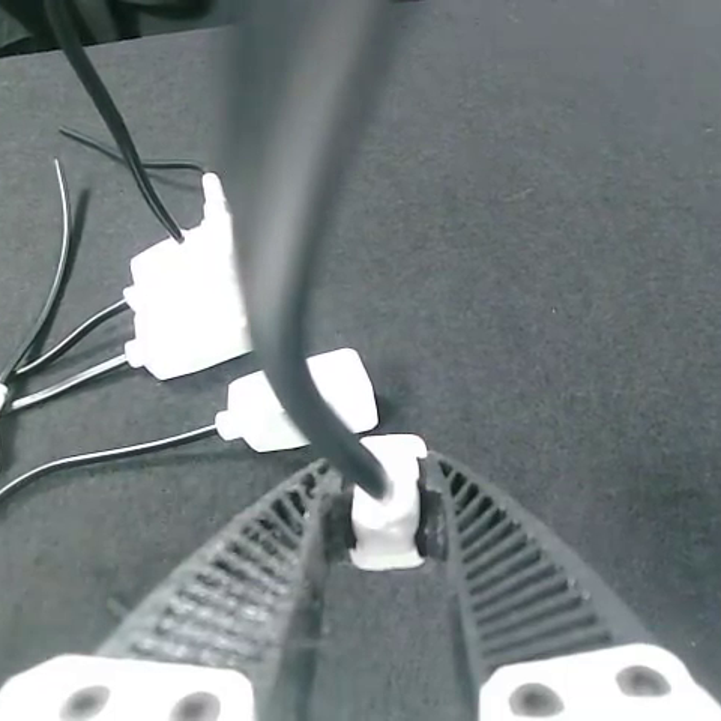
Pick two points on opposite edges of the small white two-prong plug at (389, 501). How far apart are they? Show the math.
Physical span ~ 1.2 cm
Edges: (352, 500), (420, 503)
Apparent span = sqrt((420 - 352)**2 + (503 - 500)**2) = 68 px
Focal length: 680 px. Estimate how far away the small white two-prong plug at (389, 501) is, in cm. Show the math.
Depth = focal length * physical span / apparent span = 680 * 1.2 / 68 = 12.0 cm
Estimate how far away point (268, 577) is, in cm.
9.1
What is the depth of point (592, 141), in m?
0.293
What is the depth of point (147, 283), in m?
0.277
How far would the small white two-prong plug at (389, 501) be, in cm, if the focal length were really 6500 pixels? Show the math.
Depth = focal length * physical span / apparent span = 6500 * 1.2 / 68 = 114.7 cm
